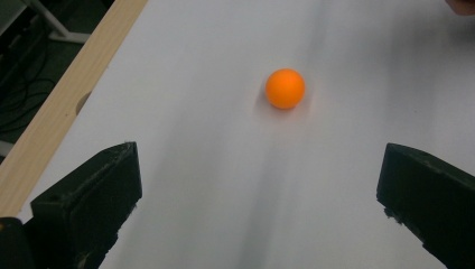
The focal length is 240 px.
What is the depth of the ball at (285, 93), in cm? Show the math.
True span ≈ 4.1 cm
Edge pixels: (285, 68), (285, 110)
Span in the image = 110 − 68 = 42 px
Depth = focal length × true span / span in the image = 240 × 4.1 / 42 = 23.4 cm
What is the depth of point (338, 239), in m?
0.202
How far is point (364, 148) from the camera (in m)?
0.231
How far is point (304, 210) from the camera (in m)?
0.217
